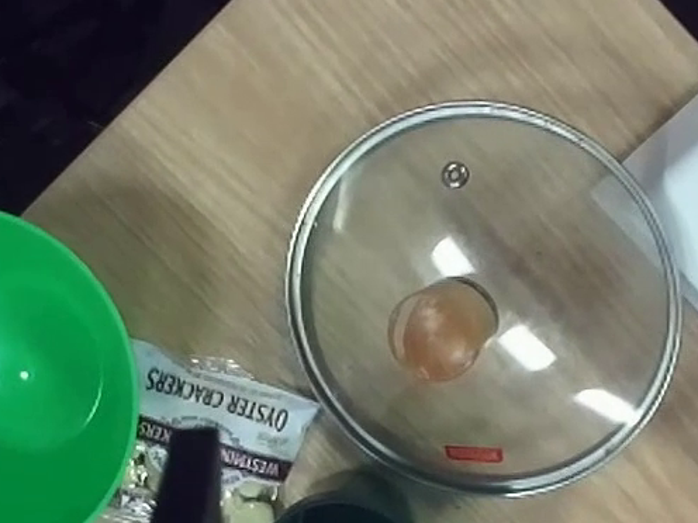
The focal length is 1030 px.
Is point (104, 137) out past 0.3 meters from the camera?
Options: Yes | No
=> Yes
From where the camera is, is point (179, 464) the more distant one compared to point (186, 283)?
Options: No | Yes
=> No
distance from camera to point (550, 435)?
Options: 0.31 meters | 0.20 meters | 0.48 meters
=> 0.48 meters
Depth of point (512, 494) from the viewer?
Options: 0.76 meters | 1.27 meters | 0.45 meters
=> 0.45 meters
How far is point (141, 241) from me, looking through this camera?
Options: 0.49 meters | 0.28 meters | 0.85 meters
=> 0.49 meters
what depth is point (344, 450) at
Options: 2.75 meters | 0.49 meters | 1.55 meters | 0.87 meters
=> 0.49 meters
